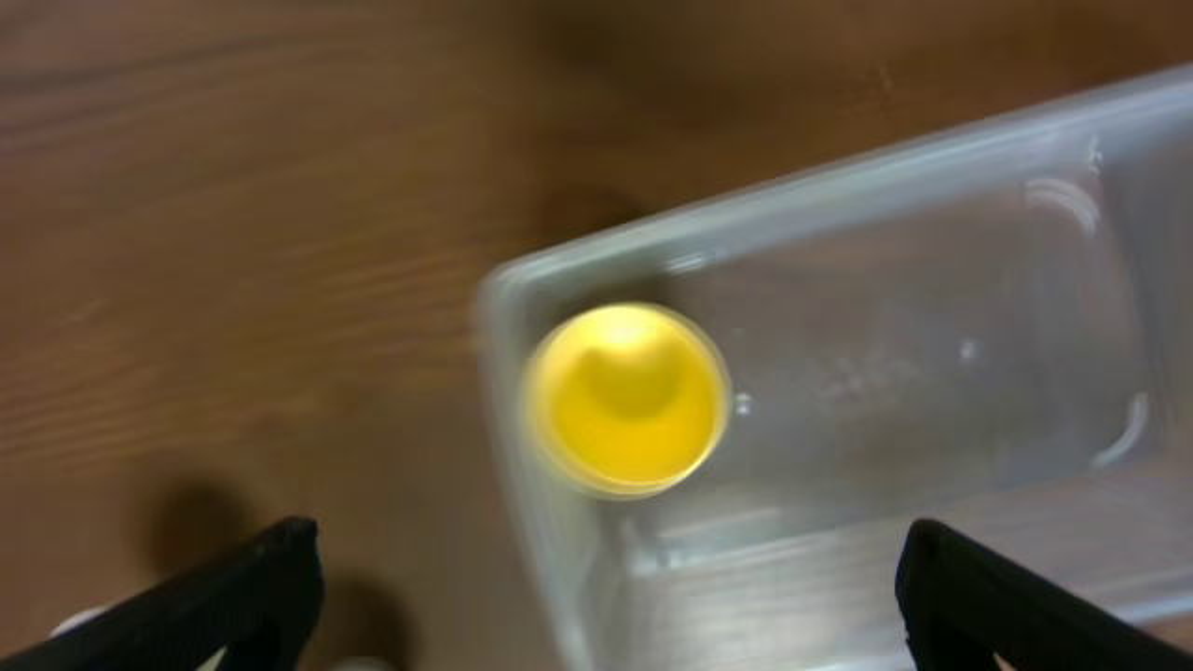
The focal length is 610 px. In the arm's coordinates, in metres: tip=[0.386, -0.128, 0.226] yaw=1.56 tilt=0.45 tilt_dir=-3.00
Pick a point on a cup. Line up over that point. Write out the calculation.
Cup: pixel (625, 396)
Spot straight below the gripper: (627, 410)
Offset right in the image ≈ -0.001 m
Offset up in the image ≈ 0.007 m
Image right, in the arm's axes = (cos(yaw), sin(yaw)) = (cos(1.56), sin(1.56)) = (0.011, 1.000)
Image up, in the arm's axes = (-sin(yaw), cos(yaw)) = (-1.000, 0.011)
Move = offset right × image right + offset up × image up = -0.001 × (0.011, 1.000) + 0.007 × (-1.000, 0.011) = (-0.007, -0.001) m
Target = tip + move = (0.386, -0.128) + (-0.007, -0.001) = (0.379, -0.129) m
Distance to move = √((-0.007)² + (-0.001)²) = 0.007 m
Lined up before the move (within 0.02 m)? 0.007 < 0.02, so yes
